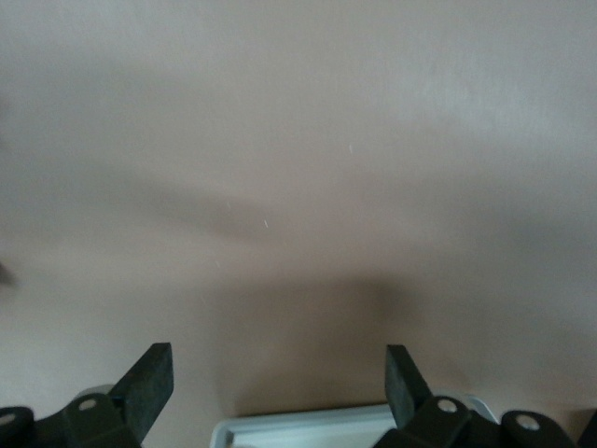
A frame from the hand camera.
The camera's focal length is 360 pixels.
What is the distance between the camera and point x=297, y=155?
Around 29.6 centimetres.
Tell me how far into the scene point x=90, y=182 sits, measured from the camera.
Around 30.1 centimetres.
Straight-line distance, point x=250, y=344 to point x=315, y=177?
Around 17.9 centimetres.
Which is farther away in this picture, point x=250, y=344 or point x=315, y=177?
Point x=250, y=344.
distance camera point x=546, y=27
Around 26.7 centimetres.
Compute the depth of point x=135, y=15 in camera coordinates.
Around 26.0 centimetres.
